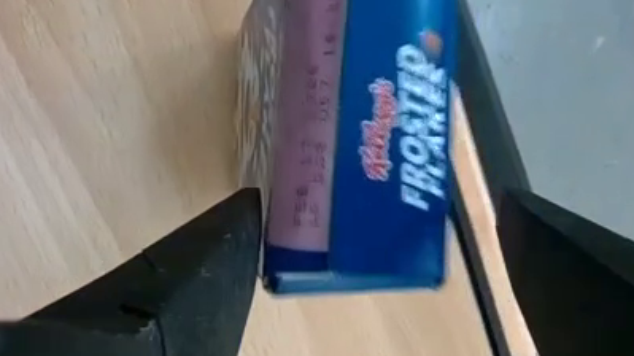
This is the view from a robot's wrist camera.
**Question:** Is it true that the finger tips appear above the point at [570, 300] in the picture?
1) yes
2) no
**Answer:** 1

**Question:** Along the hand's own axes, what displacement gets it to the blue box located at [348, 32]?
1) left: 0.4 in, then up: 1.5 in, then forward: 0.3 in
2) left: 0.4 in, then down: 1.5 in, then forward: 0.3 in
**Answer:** 1

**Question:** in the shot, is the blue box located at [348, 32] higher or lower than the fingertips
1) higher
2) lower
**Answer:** 1

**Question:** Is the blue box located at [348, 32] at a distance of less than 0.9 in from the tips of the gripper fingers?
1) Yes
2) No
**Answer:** 2

